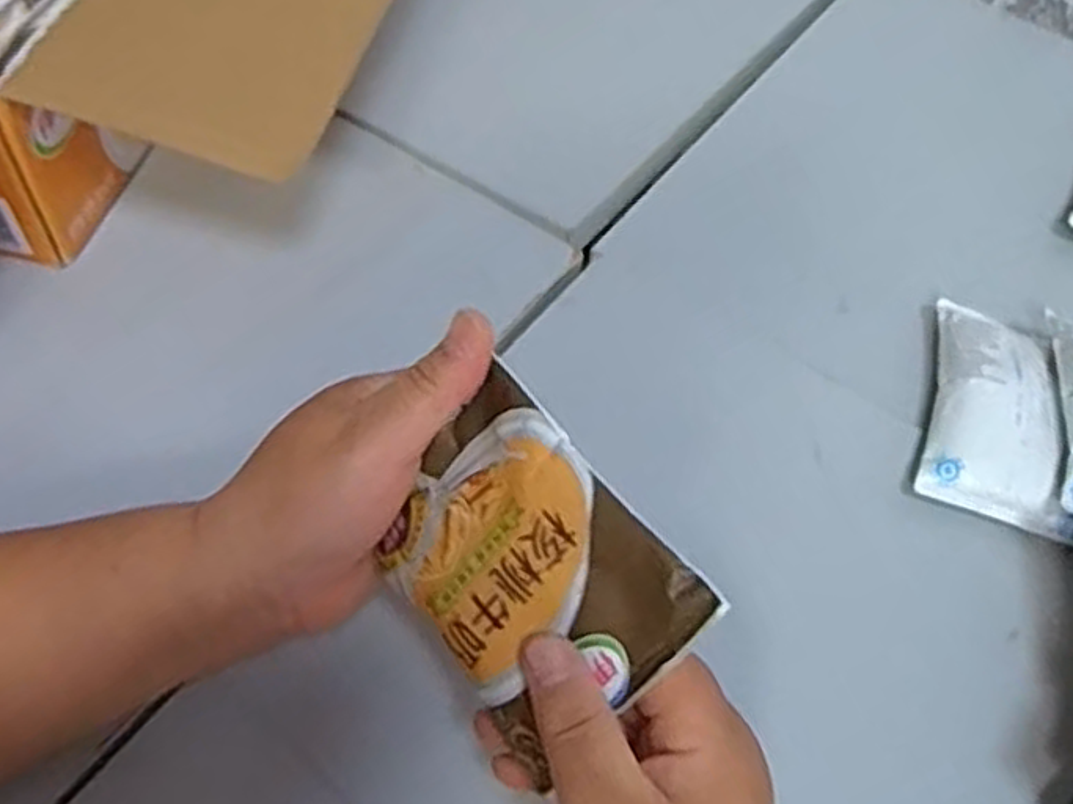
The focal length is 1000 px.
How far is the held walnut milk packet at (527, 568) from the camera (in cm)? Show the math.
Opposite edges: (423, 453), (645, 691)
True span ≈ 10.9 cm
Apparent span = sqrt((645 - 423)^2 + (691 - 453)^2) = 325 px
Distance = focal length * true span / apparent span = 1000 * 10.9 / 325 = 33.5 cm
